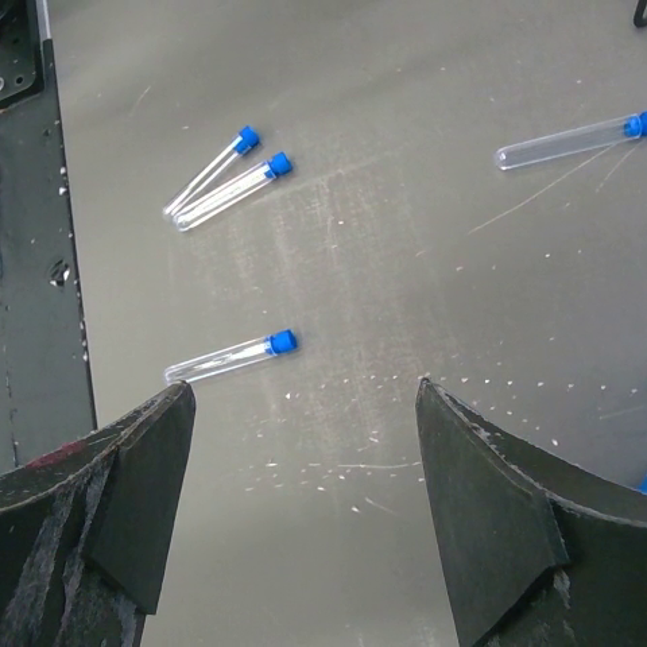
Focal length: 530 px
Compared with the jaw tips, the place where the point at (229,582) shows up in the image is lower.
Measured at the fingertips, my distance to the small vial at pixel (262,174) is 23.2 cm.
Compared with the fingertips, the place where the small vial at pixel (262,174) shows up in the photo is higher.
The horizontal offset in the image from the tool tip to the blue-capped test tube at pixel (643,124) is 18.1 cm to the right.
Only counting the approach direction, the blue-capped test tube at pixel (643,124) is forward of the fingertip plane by 18.5 cm.
